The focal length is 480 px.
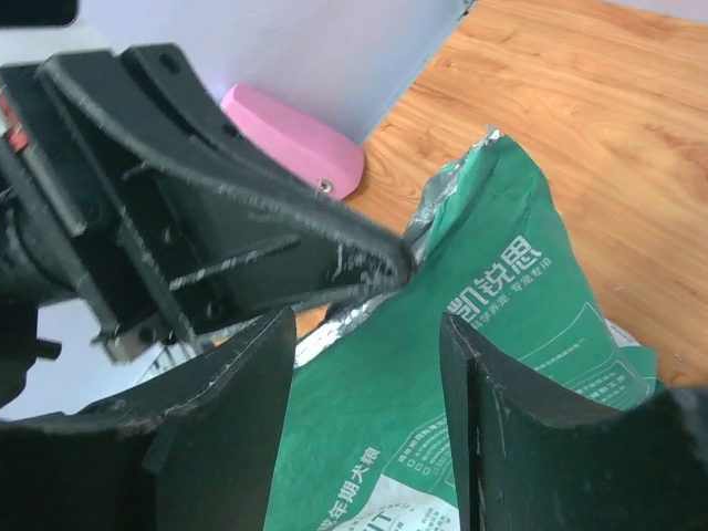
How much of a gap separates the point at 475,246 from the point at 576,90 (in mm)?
491

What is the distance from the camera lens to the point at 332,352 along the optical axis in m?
0.171

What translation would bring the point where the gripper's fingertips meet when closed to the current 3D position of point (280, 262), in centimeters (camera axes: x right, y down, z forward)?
(-2.8, -1.8, 1.1)

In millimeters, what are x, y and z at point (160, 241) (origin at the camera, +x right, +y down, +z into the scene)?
(-65, -8, 164)

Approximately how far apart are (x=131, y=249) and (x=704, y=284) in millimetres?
462

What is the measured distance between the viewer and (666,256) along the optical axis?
43.3 centimetres

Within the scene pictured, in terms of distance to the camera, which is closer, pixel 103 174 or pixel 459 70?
pixel 103 174

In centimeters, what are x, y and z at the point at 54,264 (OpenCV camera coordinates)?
(-11.3, 0.0, 18.6)

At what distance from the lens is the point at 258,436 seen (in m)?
0.106

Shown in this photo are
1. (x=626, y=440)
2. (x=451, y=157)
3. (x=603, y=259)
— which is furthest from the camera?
(x=451, y=157)

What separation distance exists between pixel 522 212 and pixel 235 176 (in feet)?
0.318

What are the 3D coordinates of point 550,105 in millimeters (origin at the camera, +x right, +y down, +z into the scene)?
(241, -196, 563)

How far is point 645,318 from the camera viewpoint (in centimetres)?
42.5

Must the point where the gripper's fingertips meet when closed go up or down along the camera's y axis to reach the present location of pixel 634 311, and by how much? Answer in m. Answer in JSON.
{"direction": "down", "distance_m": 0.027}

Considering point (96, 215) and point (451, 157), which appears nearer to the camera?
point (96, 215)

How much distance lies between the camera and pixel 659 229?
1.458 ft

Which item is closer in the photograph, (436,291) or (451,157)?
(436,291)

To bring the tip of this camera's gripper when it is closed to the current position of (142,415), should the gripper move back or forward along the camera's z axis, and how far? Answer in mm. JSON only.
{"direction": "back", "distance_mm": 80}

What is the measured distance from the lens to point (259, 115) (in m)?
0.615

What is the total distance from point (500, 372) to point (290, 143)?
581 millimetres

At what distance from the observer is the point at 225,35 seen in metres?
0.592

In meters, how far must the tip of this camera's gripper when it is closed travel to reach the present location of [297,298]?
0.028

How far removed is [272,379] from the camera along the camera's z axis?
119 millimetres

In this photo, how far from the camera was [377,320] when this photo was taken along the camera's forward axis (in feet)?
0.552

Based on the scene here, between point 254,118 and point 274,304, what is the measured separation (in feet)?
1.633

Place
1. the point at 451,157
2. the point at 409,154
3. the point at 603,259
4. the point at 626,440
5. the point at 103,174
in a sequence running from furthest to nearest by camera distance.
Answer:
1. the point at 409,154
2. the point at 451,157
3. the point at 603,259
4. the point at 103,174
5. the point at 626,440

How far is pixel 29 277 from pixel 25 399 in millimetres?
665
